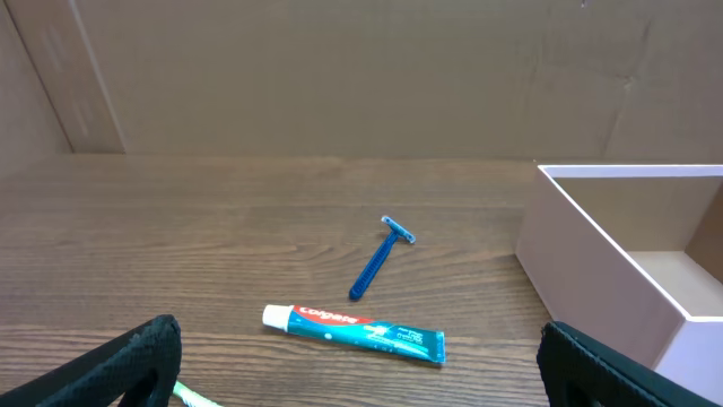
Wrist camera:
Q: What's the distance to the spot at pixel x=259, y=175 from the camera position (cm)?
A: 55.4 centimetres
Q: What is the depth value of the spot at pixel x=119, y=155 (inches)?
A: 24.6 inches
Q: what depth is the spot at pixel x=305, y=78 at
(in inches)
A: 21.8 inches
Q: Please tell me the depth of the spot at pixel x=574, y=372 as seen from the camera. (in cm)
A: 8.0 centimetres
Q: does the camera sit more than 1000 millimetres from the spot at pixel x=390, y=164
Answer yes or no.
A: no
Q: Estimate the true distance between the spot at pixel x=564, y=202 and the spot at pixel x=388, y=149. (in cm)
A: 35.2 centimetres
